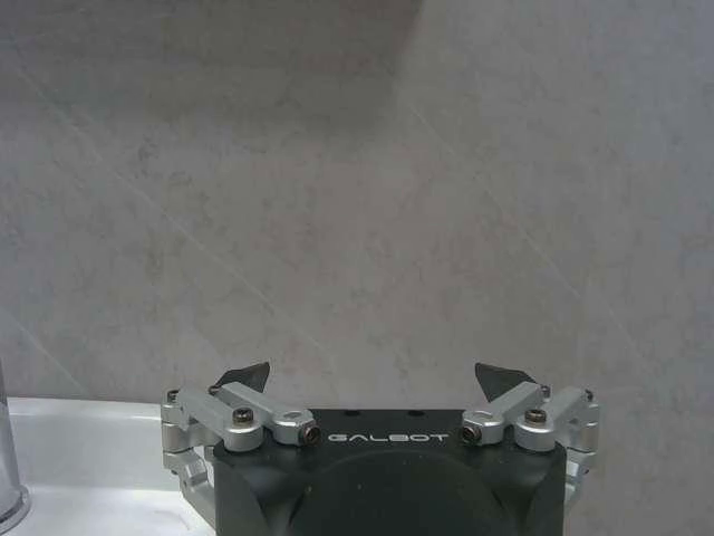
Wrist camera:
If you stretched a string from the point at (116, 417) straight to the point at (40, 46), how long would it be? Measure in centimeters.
Approx. 30.3 cm.
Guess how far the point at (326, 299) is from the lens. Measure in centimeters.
Approx. 37.4 cm.
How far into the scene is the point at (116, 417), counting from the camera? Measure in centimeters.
Approx. 36.7 cm.
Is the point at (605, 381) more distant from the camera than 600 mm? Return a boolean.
False
